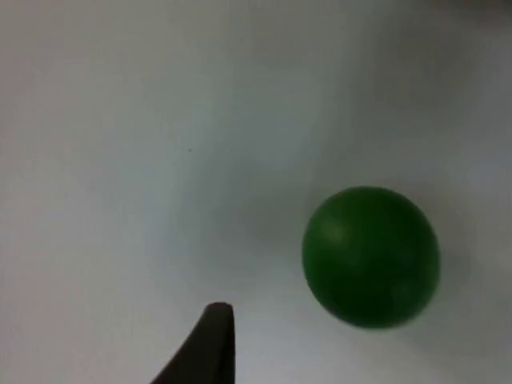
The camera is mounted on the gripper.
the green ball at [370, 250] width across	4.2 cm
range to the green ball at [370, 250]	14.1 cm
